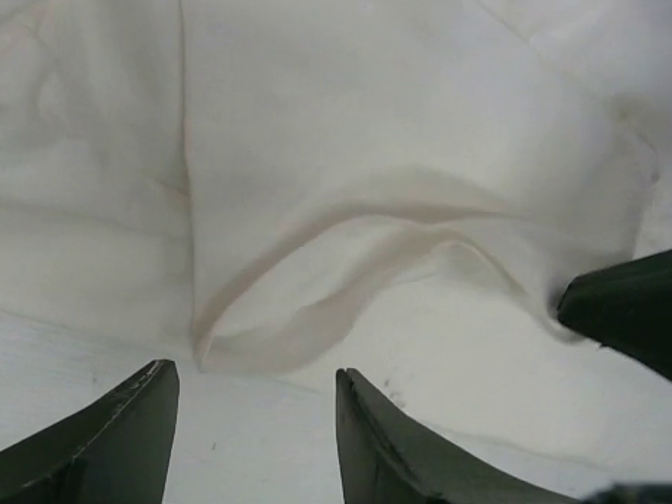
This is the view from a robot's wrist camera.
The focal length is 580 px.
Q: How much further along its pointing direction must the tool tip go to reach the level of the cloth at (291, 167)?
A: 9.6 centimetres
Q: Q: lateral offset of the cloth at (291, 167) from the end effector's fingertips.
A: right by 1.0 centimetres
